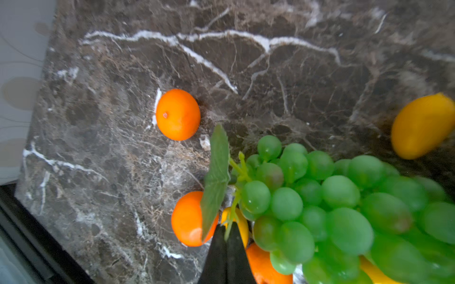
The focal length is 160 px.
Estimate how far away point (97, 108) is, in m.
0.21
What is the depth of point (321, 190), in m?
0.10
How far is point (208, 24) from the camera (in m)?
0.16
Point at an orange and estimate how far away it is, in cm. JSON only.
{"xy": [177, 113], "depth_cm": 13.8}
